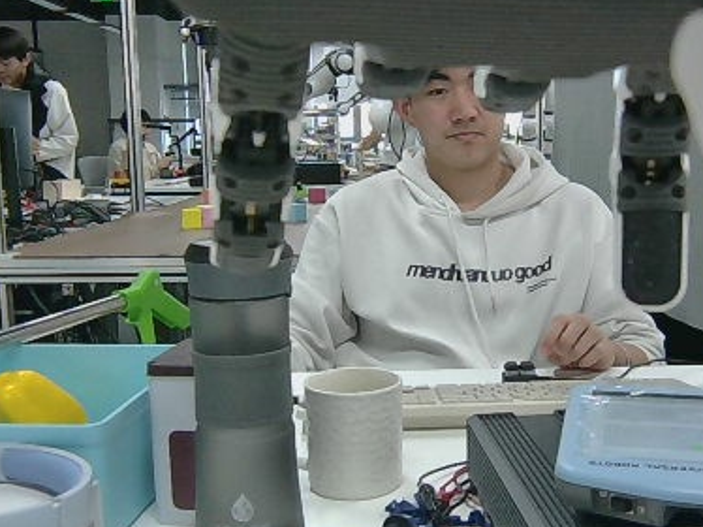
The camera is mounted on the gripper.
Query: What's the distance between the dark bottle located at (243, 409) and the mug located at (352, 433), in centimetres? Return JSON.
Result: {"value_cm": 13.5}
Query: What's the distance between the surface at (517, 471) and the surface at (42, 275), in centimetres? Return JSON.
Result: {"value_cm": 176.7}
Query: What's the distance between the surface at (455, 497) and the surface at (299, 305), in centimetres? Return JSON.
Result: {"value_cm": 71.8}
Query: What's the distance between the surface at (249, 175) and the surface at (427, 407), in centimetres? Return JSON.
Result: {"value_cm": 72.9}
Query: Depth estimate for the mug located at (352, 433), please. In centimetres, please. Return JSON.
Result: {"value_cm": 72.0}
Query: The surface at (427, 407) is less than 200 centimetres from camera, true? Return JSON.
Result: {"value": true}
